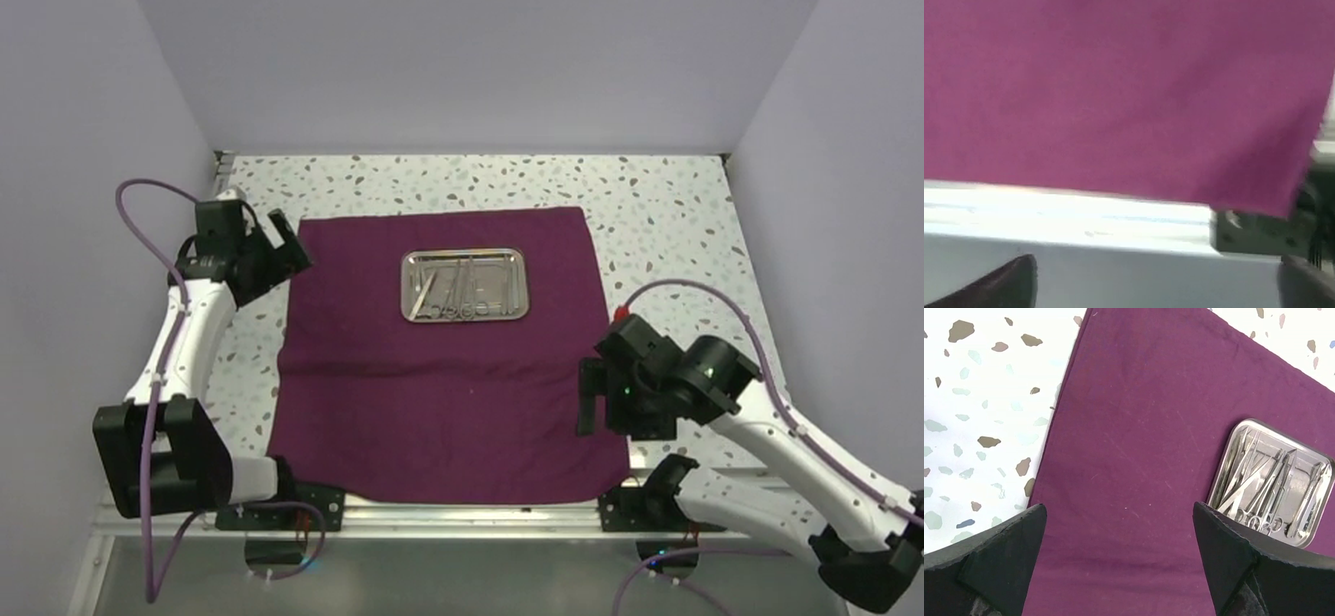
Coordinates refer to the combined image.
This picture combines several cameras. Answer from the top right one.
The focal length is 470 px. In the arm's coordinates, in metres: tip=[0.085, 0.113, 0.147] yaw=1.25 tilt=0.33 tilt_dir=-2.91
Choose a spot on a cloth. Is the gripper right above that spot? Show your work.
Cloth: pixel (1068, 48)
Going straight down, the gripper lands at: (1203, 102)
Offset right in the picture: about -0.077 m
Offset up in the picture: about 0.026 m
Picture right, in the arm's axes = (cos(yaw), sin(yaw)) = (cos(1.25), sin(1.25)) = (0.315, 0.949)
Picture up, in the arm's axes = (-sin(yaw), cos(yaw)) = (-0.949, 0.315)
Move = offset right * picture right + offset up * picture up = -0.077 * (0.315, 0.949) + 0.026 * (-0.949, 0.315) = (-0.049, -0.065) m
Target = tip + move = (0.085, 0.113) + (-0.049, -0.065) = (0.036, 0.048) m
Length of the move = sqrt((-0.049)^2 + (-0.065)^2) = 0.081 m
Lined up (within 0.02 m)? 0.081 >= 0.02, so no
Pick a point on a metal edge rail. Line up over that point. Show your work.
Metal edge rail: pixel (1008, 210)
Going straight down, the gripper lands at: (1203, 102)
Offset right in the picture: about -0.138 m
Offset up in the picture: about -0.092 m
Picture right, in the arm's axes = (cos(yaw), sin(yaw)) = (cos(1.25), sin(1.25)) = (0.315, 0.949)
Picture up, in the arm's axes = (-sin(yaw), cos(yaw)) = (-0.949, 0.315)
Move = offset right * picture right + offset up * picture up = -0.138 * (0.315, 0.949) + (-0.092) * (-0.949, 0.315) = (0.044, -0.160) m
Target = tip + move = (0.085, 0.113) + (0.044, -0.160) = (0.129, -0.047) m
Length of the move = sqrt(0.044^2 + (-0.160)^2) = 0.166 m
Already lined up (within 0.02 m)? 0.166 >= 0.02, so no
